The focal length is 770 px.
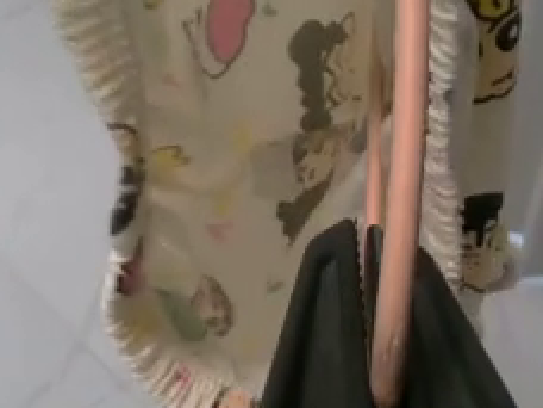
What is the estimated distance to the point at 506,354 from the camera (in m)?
1.388

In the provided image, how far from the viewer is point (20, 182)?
5.725 ft

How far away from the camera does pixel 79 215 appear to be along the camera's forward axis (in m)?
1.668

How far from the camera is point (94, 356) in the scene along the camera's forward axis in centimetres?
138.8

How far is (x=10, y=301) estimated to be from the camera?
1.488m

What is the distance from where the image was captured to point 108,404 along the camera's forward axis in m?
1.316

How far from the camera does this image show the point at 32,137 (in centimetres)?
186.0

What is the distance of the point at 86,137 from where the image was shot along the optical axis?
1856 millimetres

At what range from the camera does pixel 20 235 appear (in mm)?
1624
